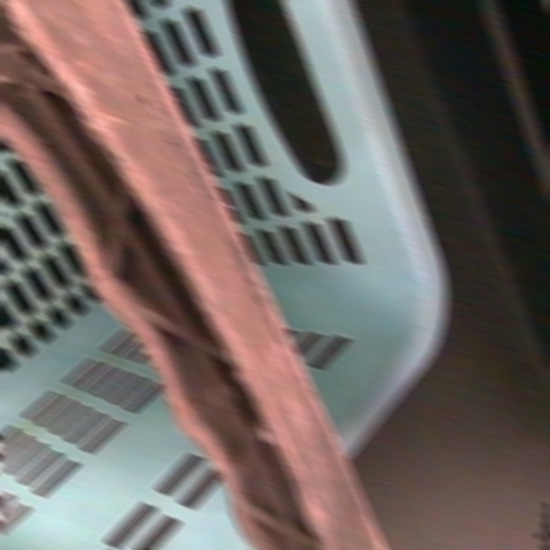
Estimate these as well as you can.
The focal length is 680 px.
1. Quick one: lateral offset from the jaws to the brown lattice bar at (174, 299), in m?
0.013 m left
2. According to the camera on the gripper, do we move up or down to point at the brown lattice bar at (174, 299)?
up
